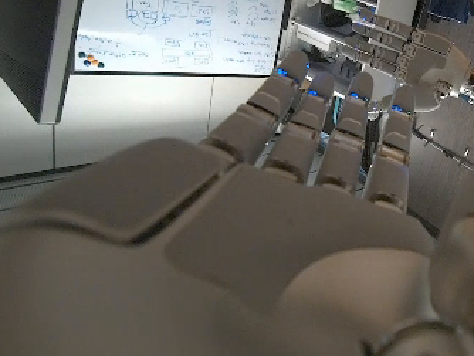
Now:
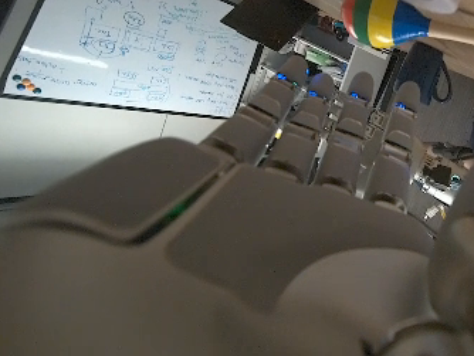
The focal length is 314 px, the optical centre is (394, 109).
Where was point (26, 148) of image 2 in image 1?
[102, 118]
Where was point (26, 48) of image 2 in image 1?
[82, 28]
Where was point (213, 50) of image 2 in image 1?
[245, 10]
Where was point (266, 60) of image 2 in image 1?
[295, 14]
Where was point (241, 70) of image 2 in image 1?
[274, 27]
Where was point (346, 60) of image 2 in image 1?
[374, 2]
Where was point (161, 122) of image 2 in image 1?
[209, 85]
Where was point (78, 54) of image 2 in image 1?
[127, 27]
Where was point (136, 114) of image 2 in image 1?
[187, 79]
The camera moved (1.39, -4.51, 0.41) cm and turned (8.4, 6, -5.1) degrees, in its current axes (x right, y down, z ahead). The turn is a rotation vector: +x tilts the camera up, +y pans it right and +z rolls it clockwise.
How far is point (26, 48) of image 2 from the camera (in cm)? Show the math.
Same point in image 1: (82, 28)
Lens distortion: small, but non-square pixels can throw off triangulation
Estimated depth ≈ 149.5 cm
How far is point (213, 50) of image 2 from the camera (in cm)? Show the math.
Same point in image 1: (245, 10)
Lens distortion: small, but non-square pixels can throw off triangulation
Estimated depth ≈ 211.1 cm
